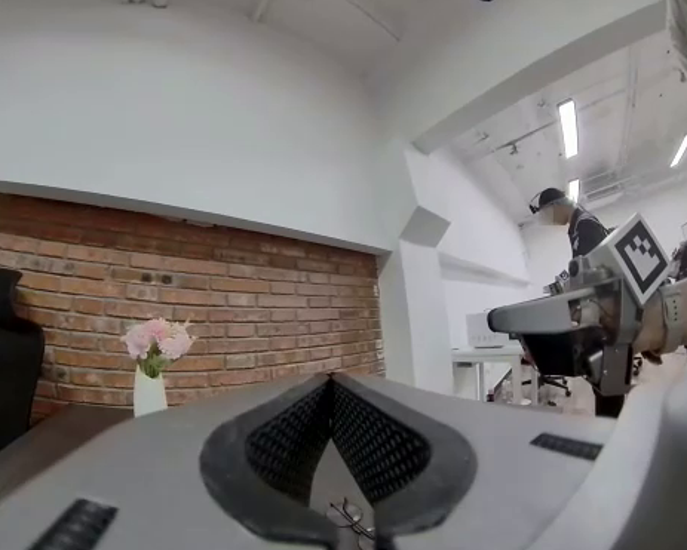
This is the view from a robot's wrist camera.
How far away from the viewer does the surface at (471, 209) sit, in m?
2.43 meters
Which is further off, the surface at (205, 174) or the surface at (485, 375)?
the surface at (485, 375)
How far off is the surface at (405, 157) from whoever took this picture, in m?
1.21 meters
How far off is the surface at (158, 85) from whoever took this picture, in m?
0.57 meters
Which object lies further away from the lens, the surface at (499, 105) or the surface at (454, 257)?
the surface at (454, 257)
